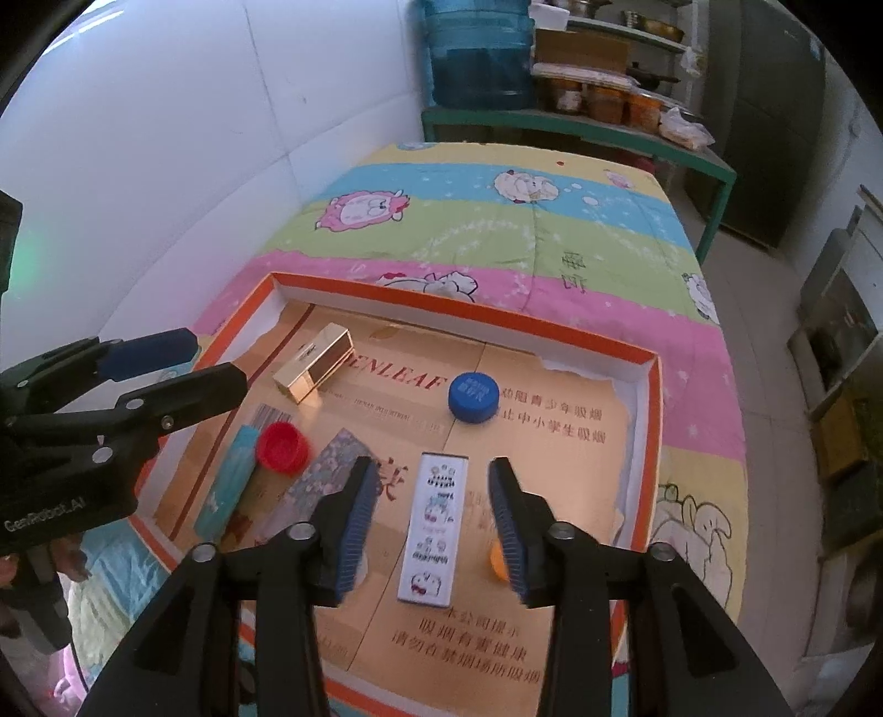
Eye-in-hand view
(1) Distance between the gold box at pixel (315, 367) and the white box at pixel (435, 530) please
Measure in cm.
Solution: 12.6 cm
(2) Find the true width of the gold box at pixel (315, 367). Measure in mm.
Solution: 28 mm
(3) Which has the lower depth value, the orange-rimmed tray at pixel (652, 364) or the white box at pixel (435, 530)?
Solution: The white box
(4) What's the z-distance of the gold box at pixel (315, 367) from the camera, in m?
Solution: 0.211 m
